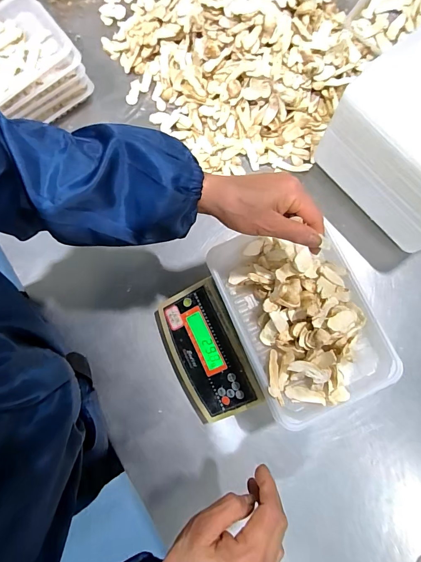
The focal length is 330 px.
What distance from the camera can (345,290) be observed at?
424 mm

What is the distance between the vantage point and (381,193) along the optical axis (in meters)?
0.507

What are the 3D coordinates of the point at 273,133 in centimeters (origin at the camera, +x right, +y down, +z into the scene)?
(11.2, -26.2, 59.8)

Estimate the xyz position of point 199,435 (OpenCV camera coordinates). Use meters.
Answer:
(-0.017, 0.235, 0.502)

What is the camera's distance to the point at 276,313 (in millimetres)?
394

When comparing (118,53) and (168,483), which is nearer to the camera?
(168,483)

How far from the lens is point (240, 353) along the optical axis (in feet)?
1.508

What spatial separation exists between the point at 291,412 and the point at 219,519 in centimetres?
15.2

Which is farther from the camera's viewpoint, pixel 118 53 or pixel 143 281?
pixel 118 53

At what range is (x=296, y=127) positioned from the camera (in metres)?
0.577

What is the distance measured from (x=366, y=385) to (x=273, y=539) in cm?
21.3

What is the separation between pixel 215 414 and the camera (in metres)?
0.469

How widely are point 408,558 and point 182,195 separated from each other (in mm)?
586

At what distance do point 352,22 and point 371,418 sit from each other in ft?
2.255

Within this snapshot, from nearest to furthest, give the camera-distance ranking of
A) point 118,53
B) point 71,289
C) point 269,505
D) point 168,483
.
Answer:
point 269,505 → point 168,483 → point 71,289 → point 118,53

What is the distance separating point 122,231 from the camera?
327 mm

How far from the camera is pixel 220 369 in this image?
1.536 feet

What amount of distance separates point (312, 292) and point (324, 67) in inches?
15.45

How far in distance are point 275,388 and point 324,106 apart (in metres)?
0.484

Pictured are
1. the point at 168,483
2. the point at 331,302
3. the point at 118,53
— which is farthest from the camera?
the point at 118,53

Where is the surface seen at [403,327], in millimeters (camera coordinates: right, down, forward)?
(308, 75, 540)

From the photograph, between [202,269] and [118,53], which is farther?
[118,53]

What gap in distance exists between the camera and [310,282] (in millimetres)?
405
